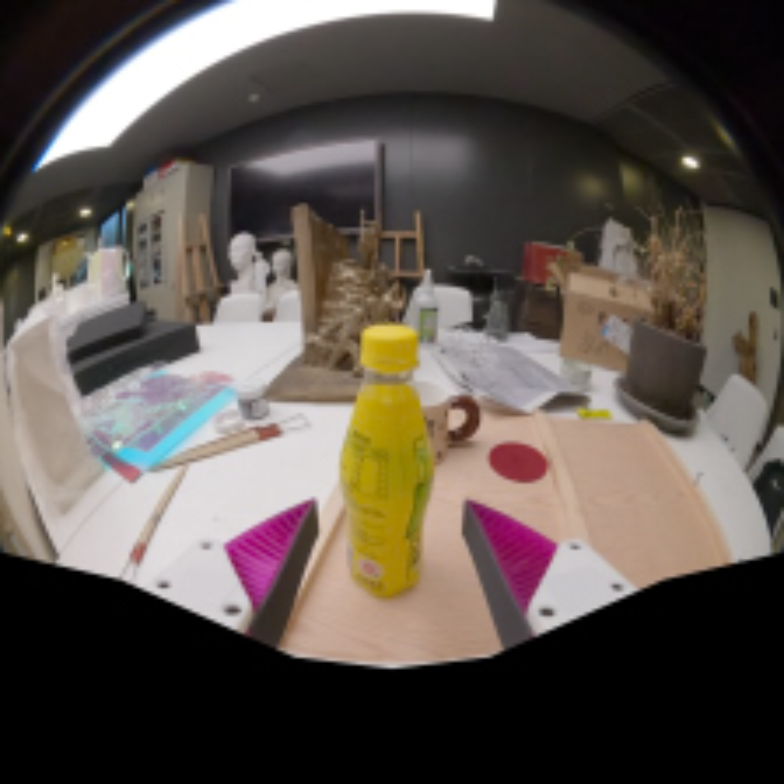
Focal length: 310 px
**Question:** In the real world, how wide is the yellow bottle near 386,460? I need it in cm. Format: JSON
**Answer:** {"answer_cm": 5}

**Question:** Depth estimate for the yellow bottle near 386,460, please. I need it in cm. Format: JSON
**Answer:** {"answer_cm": 17}

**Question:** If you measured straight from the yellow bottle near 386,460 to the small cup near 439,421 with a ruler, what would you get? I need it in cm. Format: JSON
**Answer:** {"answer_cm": 23}

